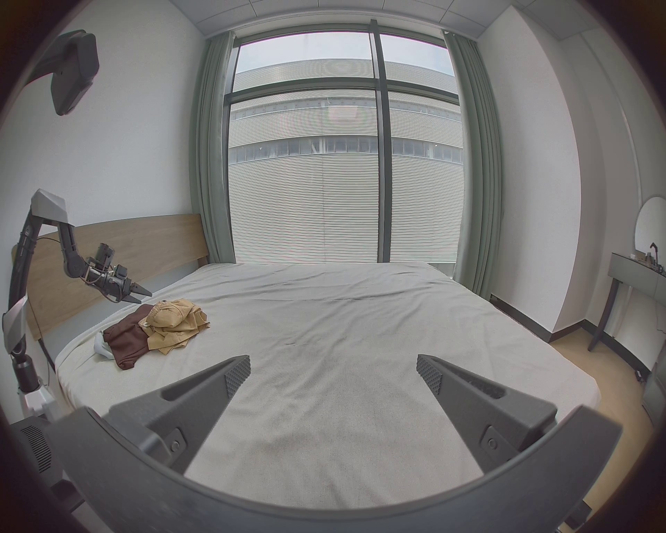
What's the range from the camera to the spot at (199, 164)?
1.225 metres
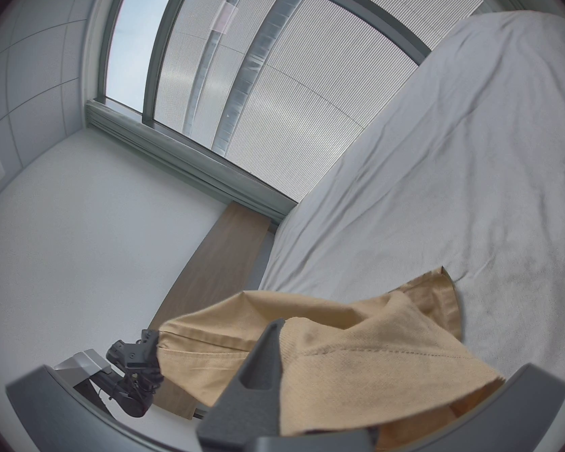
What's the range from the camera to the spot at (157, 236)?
1.072 metres
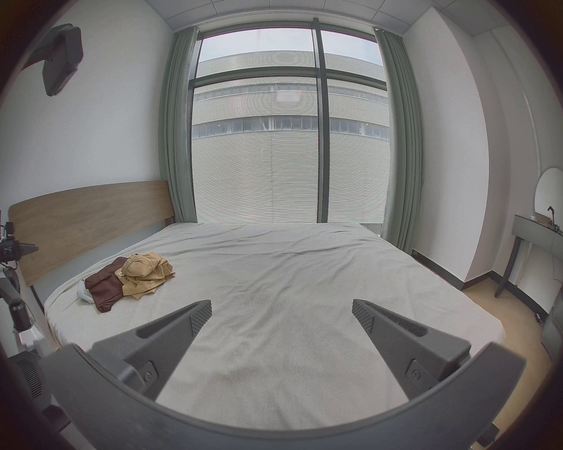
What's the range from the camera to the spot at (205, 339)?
0.330 metres
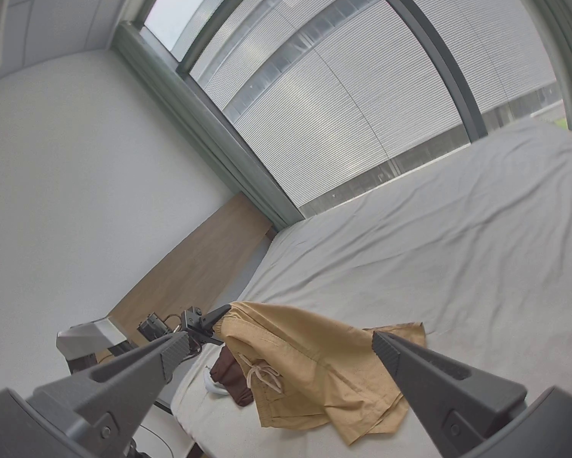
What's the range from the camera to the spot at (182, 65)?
1.234 metres
